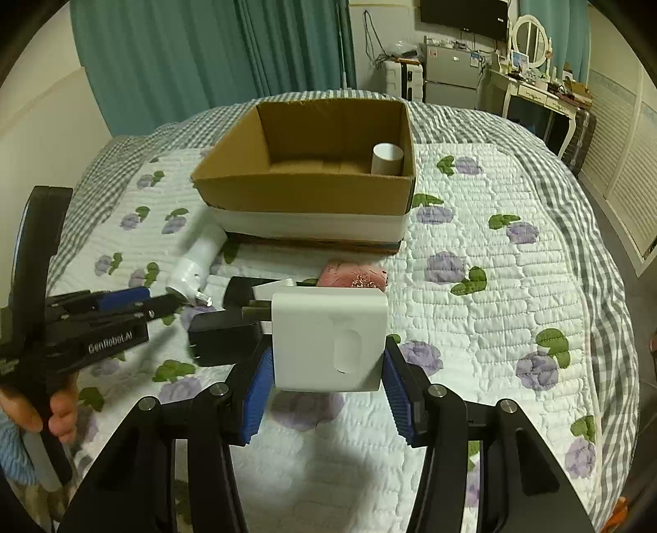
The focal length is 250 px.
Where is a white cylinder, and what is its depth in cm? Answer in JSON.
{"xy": [386, 156], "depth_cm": 25.6}
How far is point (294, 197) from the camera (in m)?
0.220
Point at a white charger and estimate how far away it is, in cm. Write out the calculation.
Location: (327, 332)
Edges: (272, 338), (384, 341)
Apparent size = √((384 - 272)² + (341 - 338)²) = 112 px
Actual size ≈ 4.8 cm
Distance = focal length · actual size / apparent size = 250 · 4.8 / 112 = 10.7 cm
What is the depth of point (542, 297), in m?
0.187
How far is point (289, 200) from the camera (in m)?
0.224
